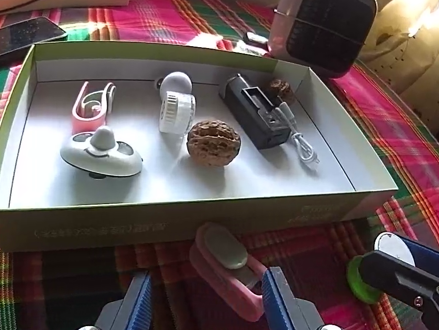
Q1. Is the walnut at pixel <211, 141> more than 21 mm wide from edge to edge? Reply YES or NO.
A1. YES

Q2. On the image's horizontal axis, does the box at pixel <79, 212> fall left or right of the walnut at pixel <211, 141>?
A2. left

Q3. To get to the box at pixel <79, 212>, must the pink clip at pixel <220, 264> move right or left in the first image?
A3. left

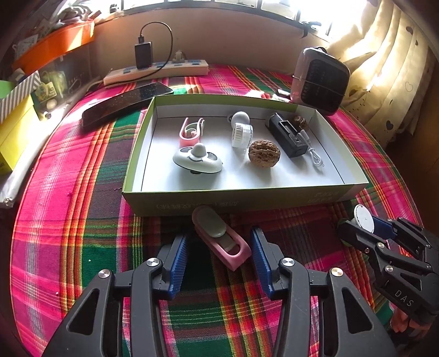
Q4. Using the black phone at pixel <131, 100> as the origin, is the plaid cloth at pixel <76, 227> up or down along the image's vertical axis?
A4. down

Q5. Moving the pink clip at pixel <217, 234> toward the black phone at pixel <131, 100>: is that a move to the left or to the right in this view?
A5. left

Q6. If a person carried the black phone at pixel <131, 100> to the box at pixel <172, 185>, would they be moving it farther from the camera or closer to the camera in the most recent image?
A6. closer

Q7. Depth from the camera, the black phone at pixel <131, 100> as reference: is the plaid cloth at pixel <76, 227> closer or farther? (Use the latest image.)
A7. closer

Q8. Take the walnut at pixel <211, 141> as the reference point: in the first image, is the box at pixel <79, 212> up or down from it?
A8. down

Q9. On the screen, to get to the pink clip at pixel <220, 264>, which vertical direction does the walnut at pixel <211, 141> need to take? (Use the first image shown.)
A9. down

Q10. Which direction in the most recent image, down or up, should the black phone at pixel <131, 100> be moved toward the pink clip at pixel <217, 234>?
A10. down

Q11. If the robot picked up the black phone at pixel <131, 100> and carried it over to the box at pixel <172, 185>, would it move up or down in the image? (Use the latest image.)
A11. down

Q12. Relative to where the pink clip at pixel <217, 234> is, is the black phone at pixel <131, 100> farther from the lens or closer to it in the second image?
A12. farther

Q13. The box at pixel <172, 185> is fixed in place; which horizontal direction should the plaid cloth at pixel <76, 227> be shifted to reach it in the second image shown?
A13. right

